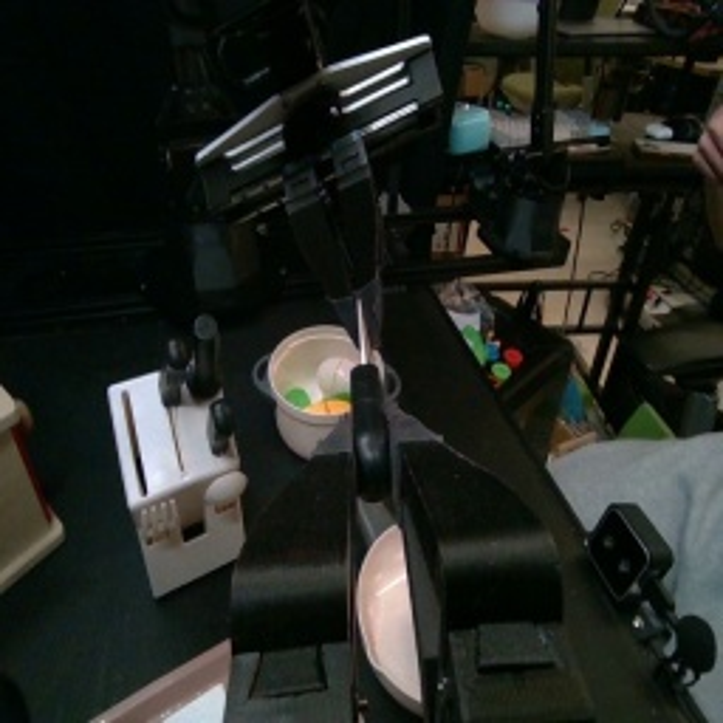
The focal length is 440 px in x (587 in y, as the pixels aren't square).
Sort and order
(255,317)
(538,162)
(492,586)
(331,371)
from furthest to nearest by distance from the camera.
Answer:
(538,162) → (255,317) → (331,371) → (492,586)

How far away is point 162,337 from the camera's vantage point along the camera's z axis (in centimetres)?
56.6

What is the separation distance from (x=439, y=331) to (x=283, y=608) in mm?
566

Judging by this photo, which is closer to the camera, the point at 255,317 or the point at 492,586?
the point at 492,586

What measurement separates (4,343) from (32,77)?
1.144 feet

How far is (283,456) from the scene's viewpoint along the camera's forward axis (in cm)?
45.1

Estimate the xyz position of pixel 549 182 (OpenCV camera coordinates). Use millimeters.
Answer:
(341, -252, 805)

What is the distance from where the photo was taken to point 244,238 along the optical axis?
0.648m

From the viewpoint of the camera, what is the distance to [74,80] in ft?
2.259

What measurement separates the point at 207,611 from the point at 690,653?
0.359 metres

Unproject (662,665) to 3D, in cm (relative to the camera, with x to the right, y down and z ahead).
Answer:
(22.5, 16.9, 32.9)

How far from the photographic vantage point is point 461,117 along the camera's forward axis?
108.3cm

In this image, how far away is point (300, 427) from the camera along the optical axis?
42.1 centimetres

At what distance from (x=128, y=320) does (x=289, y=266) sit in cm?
23.7

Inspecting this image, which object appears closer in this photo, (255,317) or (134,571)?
(134,571)

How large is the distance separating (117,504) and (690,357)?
97.3 cm

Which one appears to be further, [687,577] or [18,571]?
[687,577]

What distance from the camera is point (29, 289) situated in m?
0.625

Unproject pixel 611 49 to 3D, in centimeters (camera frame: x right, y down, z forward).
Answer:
(63.4, -60.5, 111.6)

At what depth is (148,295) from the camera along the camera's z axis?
1.989 ft

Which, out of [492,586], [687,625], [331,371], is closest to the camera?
[492,586]

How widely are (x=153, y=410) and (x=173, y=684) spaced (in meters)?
0.137

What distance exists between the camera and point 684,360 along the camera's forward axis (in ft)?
2.766
